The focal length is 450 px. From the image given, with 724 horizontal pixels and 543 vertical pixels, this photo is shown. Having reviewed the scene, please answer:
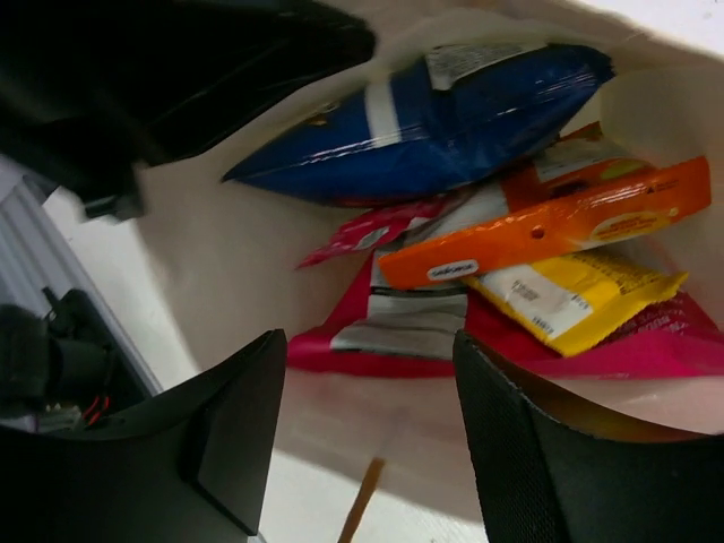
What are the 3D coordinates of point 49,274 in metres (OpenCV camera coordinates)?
(-0.378, -0.005, 0.516)

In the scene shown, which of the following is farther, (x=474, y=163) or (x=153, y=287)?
(x=153, y=287)

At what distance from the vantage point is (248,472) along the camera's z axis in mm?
104

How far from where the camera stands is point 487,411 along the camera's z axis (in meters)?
0.106

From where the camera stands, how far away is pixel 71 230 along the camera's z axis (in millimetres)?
524

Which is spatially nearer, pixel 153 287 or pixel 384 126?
pixel 384 126

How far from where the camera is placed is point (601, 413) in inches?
3.07

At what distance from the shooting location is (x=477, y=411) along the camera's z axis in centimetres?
11.5

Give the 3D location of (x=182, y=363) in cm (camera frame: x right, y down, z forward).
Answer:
(-18.8, 8.5, 44.2)

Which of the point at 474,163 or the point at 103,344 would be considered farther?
the point at 103,344

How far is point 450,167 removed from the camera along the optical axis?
0.187 metres

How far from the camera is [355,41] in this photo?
0.145 metres

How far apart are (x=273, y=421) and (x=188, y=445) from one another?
0.193 feet

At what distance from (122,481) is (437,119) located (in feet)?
0.536

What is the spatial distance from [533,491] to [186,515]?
0.190 ft

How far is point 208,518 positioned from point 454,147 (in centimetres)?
15.4

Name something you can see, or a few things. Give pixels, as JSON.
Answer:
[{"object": "topmost orange packet", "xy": [553, 225]}]

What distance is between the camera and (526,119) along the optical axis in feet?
0.574
